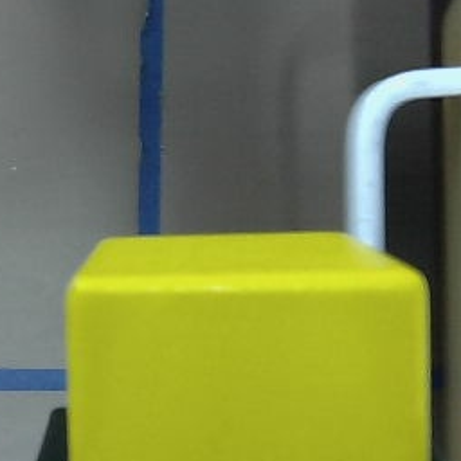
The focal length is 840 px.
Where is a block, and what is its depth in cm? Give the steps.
Location: (245, 458)
Endpoints: (69, 424), (429, 424)
Apparent size = 429 - 69 = 360 px
True size ≈ 4.9 cm
Depth = focal length * true size / apparent size = 840 * 4.9 / 360 = 11.4 cm
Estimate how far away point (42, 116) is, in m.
0.376
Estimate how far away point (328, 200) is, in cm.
39.0
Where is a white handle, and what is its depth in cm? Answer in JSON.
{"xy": [375, 159], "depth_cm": 25.0}
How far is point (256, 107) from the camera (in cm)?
38.4
